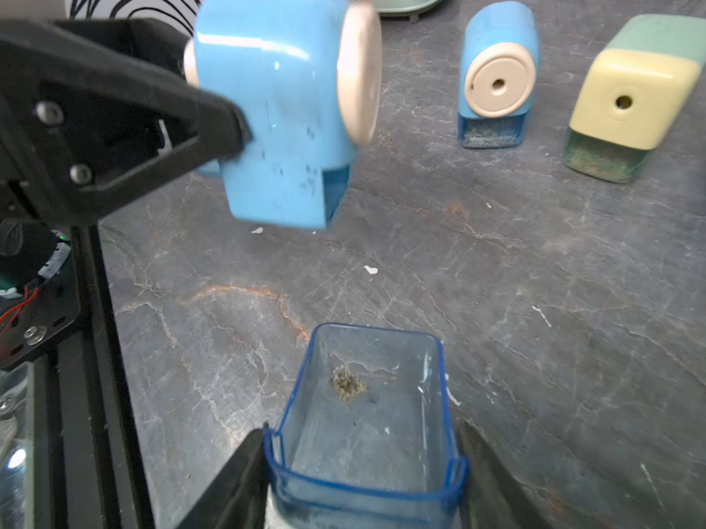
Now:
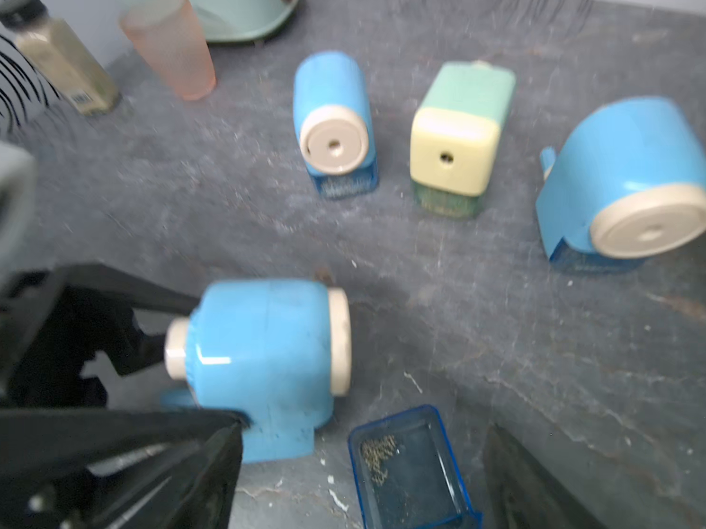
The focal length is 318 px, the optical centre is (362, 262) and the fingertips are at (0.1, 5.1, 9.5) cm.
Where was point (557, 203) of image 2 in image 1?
out of view
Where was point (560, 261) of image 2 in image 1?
out of view
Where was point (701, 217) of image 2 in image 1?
out of view
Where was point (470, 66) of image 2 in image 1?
[669, 17]
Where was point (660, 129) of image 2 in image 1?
out of view
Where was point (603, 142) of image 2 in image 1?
out of view
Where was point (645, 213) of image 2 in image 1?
out of view
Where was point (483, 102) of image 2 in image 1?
[682, 45]
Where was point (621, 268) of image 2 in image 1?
out of view
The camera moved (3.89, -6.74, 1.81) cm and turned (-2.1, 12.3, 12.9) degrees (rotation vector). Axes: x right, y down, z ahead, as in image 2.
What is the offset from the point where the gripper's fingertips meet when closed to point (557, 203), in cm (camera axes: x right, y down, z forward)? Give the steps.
Match in image 1: out of view, so can't triangulate
Depth ≈ 20.2 cm
Right of the camera ≈ 12.4 cm
Down from the camera ≈ -3.5 cm
Offset = (right, down, depth) - fingertips = (12.4, -3.5, 20.2) - (0.1, 5.1, 9.5) = (12.3, -8.6, 10.7) cm
Between the fingers? no
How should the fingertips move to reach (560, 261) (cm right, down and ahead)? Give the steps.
Match in image 1: out of view, so can't triangulate
Depth ≈ 21.1 cm
Right of the camera = (x - centre x) · depth / focal length = (560 - 362) · 21.1 / 318 = 13.1 cm
Down from the camera = (y - centre y) · depth / focal length = (261 - 262) · 21.1 / 318 = -0.1 cm
Offset = (right, down, depth) - fingertips = (13.1, -0.1, 21.1) - (0.1, 5.1, 9.5) = (13.0, -5.2, 11.6) cm
Between the fingers? no
